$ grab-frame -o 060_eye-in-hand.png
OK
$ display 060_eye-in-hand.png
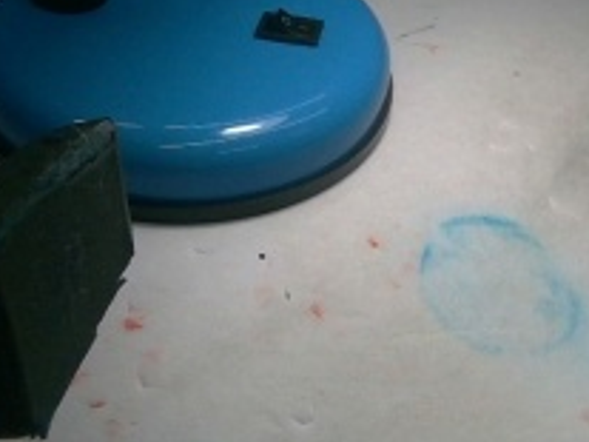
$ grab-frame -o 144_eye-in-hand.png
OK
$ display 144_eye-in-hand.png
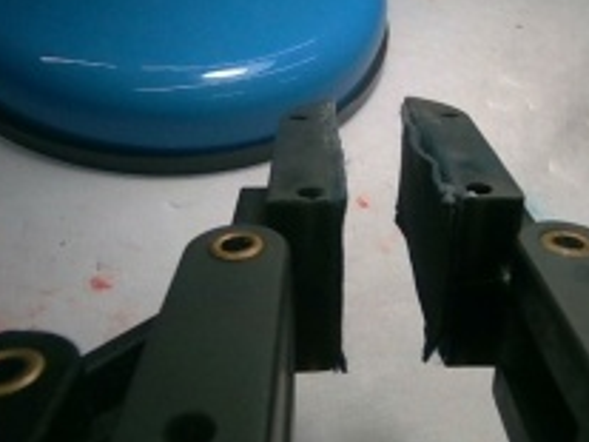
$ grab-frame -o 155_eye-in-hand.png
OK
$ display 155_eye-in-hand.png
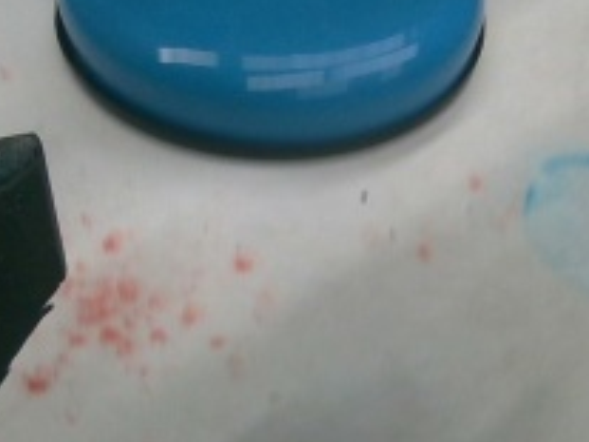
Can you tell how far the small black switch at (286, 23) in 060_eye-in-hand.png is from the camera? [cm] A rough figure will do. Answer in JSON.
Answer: {"result_cm": 21}
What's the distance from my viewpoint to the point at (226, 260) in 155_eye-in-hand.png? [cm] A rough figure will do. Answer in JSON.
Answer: {"result_cm": 16}
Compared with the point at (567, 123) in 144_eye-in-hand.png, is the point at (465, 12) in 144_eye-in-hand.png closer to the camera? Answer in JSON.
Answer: {"result": false}
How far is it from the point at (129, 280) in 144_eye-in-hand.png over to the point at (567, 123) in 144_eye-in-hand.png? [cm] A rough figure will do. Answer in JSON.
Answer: {"result_cm": 15}
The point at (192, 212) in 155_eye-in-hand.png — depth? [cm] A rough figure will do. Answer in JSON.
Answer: {"result_cm": 17}
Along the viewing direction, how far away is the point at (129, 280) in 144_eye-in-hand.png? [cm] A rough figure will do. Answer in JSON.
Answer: {"result_cm": 15}
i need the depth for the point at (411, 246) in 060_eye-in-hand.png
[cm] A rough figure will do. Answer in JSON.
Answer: {"result_cm": 18}
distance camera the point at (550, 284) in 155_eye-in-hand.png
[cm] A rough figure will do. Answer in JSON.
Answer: {"result_cm": 15}
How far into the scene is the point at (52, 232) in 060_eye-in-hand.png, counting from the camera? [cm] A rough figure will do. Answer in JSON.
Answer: {"result_cm": 8}
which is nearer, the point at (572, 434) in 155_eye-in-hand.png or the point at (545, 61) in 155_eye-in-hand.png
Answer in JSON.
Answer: {"result": "point at (572, 434) in 155_eye-in-hand.png"}
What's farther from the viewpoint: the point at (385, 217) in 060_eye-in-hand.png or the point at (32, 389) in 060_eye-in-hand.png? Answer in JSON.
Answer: {"result": "point at (385, 217) in 060_eye-in-hand.png"}
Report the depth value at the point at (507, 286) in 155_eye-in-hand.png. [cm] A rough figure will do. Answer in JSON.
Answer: {"result_cm": 15}
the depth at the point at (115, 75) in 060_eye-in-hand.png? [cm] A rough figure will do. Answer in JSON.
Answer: {"result_cm": 18}
